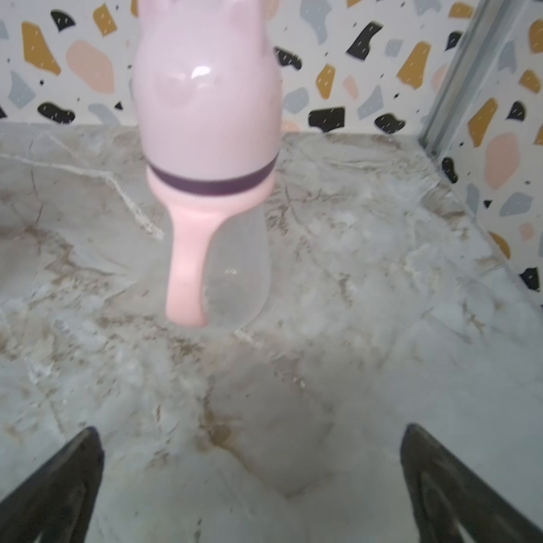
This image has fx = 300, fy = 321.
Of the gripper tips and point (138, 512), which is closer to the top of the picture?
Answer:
The gripper tips
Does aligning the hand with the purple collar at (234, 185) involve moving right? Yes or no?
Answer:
No
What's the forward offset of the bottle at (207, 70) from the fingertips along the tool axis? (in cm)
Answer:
6.6 centimetres
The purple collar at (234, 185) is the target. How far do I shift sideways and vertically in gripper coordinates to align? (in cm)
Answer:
Left: 1.0 centimetres and up: 5.8 centimetres
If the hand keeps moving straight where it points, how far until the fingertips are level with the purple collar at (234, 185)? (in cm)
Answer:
7.7 centimetres
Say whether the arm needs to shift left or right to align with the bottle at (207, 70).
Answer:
Left
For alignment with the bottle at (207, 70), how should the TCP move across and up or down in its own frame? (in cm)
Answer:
Left: 1.8 centimetres and up: 9.9 centimetres
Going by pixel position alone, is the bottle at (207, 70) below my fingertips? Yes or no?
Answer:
No
